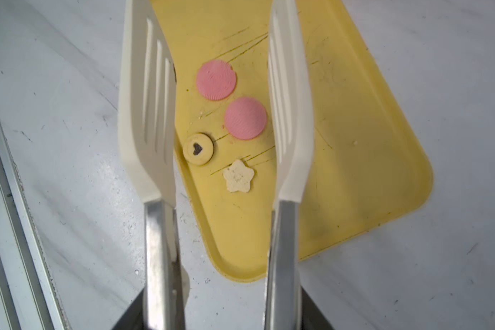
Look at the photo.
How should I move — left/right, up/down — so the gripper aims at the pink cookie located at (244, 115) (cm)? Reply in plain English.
You point straight at the pink cookie located at (244, 115) after moving 2.1 centimeters right and 1.5 centimeters up.
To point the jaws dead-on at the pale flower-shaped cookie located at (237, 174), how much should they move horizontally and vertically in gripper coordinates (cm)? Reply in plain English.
To center the pale flower-shaped cookie located at (237, 174) on the tool axis, the gripper moves 1.3 centimeters right and 2.9 centimeters down.
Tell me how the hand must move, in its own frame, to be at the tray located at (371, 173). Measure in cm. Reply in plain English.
The TCP reaches the tray located at (371, 173) after a tool-frame translation of 14.4 centimeters right, 2.8 centimeters down and 14.3 centimeters forward.
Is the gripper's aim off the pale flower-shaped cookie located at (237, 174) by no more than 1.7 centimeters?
No.
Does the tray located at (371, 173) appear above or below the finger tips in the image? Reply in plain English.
The tray located at (371, 173) appears above the finger tips in the image.
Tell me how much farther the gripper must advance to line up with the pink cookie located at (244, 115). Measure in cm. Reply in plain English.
Along where the gripper points, the separation between its tips and the pink cookie located at (244, 115) is 17.8 centimeters.
